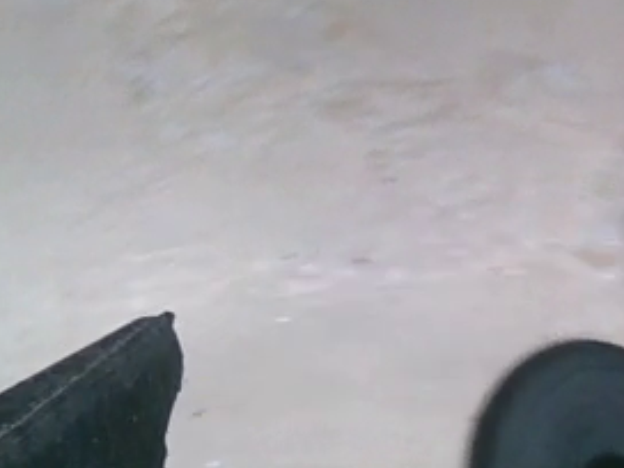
Operator: ok so point (21,427) and point (586,95), which one is further away from the camera in this shot
Robot: point (586,95)
Operator: Estimate the camera's range to point (186,462). Give it in millimetres.
Robot: 387 millimetres
Operator: is point (384,287) further away than 200 millimetres from cam
Write 1 for yes and 0 for no.
Robot: 1
Operator: please estimate depth for point (315,21)
Give it in millimetres.
Robot: 414 millimetres
Operator: How far into the scene is point (301,196), counting from the camera (millimetres)?
Robot: 406 millimetres
